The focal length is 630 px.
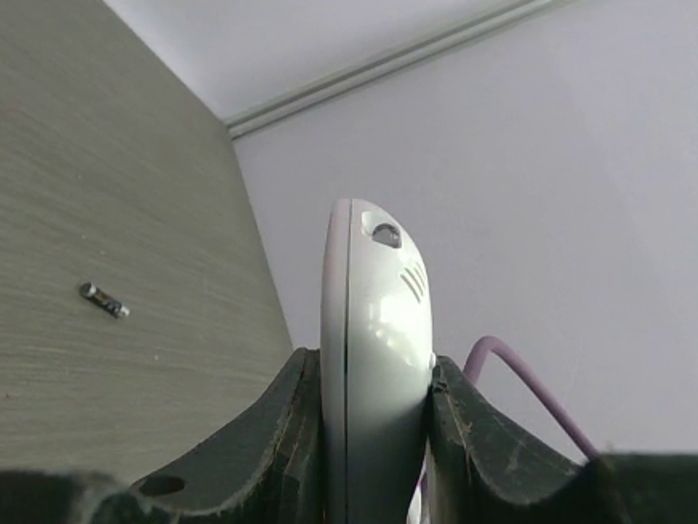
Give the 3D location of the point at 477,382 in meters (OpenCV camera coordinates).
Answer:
(0.175, 0.163, 0.837)

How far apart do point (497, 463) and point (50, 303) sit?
15.21 inches

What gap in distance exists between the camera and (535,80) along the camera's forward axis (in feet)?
3.036

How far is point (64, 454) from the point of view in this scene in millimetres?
365

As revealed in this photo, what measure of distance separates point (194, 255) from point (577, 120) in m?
0.575

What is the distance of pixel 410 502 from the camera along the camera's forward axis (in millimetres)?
113

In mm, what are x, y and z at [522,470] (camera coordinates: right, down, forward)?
(22, 26, 77)

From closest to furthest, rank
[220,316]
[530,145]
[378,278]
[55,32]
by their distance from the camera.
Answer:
[378,278] → [55,32] → [220,316] → [530,145]

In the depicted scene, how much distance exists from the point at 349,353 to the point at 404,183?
2.763 ft

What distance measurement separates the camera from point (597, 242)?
0.847 m

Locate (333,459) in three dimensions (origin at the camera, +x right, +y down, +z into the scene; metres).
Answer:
(-0.003, 0.034, 0.108)

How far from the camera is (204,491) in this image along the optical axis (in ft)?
0.239

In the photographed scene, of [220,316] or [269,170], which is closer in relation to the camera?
[220,316]

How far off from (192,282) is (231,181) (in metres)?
0.297

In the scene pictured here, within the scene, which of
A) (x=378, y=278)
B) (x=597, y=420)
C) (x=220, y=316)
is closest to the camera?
(x=378, y=278)

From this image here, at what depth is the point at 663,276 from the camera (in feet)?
2.677

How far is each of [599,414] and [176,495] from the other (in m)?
0.820

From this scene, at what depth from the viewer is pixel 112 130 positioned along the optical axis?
23.33 inches

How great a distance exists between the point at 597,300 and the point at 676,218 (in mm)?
156

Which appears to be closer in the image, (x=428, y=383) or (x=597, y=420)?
(x=428, y=383)

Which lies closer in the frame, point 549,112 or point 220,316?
point 220,316

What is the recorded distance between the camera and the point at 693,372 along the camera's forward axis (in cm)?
77.9

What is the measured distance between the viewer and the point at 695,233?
82.0 cm
